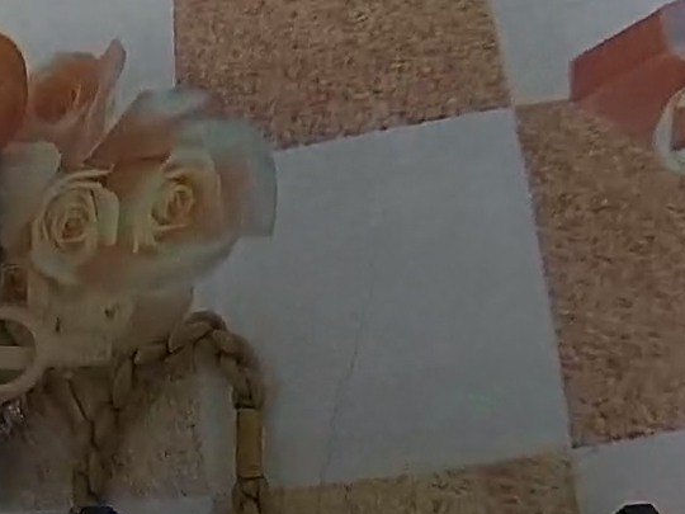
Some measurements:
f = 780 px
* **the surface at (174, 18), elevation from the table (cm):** 0
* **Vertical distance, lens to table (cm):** 14
